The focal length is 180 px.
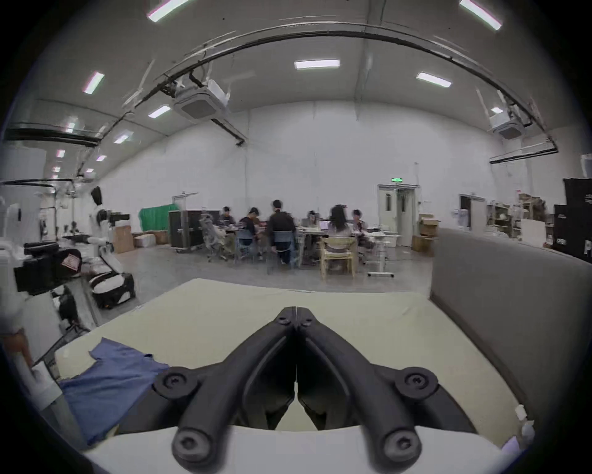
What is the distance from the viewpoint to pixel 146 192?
726.5 centimetres

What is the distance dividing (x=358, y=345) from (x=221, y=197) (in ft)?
22.776

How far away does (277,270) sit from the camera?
3453 millimetres

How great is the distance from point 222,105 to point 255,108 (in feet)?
13.012

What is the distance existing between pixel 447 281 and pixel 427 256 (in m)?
4.518

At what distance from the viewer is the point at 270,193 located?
610.9 centimetres

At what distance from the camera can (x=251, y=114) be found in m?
5.809

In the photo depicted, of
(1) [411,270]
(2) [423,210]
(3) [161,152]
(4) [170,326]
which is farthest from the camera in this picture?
(3) [161,152]

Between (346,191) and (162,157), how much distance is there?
29.818 feet

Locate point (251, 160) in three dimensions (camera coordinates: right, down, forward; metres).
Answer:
(-1.647, -2.870, 6.065)

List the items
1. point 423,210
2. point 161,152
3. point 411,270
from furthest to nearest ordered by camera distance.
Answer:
point 161,152, point 423,210, point 411,270

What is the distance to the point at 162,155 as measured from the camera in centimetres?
674.8

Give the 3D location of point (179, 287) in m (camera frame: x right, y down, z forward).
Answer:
(-0.993, 0.430, 1.260)

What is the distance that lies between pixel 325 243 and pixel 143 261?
475.9cm

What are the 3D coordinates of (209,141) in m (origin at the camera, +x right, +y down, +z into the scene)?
(-3.684, -4.132, 6.238)

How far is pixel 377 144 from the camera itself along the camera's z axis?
5232mm

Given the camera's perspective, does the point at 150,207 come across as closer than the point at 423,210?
No

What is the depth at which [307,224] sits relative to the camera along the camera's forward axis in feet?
14.387

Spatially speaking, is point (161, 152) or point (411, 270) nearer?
point (411, 270)

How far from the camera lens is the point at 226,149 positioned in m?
6.173

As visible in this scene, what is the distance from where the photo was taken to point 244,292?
4.197 ft

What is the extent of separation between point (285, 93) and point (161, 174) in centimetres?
711.5

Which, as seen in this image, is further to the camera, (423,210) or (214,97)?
(423,210)
